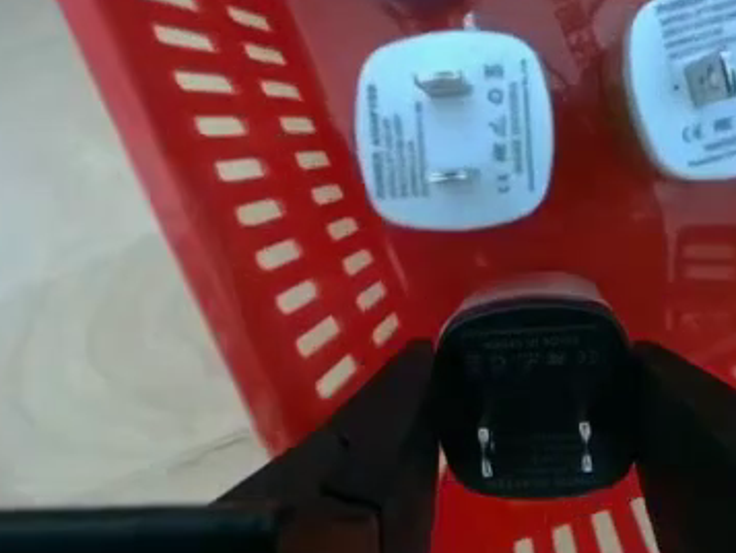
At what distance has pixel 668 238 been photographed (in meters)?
0.12

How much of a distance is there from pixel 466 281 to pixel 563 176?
0.03 meters

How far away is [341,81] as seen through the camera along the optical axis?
0.13 metres

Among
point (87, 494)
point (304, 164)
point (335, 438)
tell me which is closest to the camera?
point (335, 438)

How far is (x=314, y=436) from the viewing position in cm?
7.5

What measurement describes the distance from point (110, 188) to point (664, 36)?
0.11 metres

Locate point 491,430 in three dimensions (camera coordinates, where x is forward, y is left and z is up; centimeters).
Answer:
(8.9, -1.7, -2.1)

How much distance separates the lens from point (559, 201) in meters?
0.13

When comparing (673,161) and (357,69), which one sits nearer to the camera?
(673,161)

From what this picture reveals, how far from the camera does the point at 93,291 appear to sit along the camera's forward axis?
0.501 ft

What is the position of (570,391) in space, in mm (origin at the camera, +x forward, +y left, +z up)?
(86, -27, -15)

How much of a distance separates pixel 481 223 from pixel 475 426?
27mm

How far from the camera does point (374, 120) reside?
91 millimetres

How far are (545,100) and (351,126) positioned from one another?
0.06m

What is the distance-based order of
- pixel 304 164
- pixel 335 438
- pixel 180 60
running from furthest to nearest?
1. pixel 304 164
2. pixel 180 60
3. pixel 335 438

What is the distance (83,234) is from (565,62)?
0.11m

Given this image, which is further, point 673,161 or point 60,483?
point 60,483

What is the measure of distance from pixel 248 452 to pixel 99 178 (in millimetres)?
65

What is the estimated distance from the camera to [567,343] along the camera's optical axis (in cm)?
8.5

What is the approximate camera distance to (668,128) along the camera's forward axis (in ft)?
0.30

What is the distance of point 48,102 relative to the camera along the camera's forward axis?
0.15 m

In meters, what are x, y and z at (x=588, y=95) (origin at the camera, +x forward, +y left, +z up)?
(0.124, -0.043, 0.035)

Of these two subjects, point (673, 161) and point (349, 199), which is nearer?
point (673, 161)
